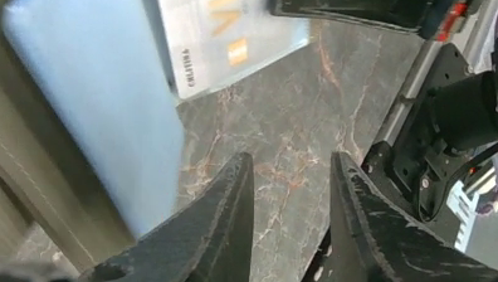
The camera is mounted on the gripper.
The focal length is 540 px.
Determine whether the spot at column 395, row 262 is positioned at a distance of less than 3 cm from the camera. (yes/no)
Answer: no
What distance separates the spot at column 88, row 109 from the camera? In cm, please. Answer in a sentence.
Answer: The depth is 12.7 cm.
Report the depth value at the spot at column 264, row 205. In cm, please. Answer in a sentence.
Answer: It's about 36.2 cm away.
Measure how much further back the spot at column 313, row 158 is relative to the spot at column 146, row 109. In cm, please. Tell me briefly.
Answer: 23.6 cm behind.
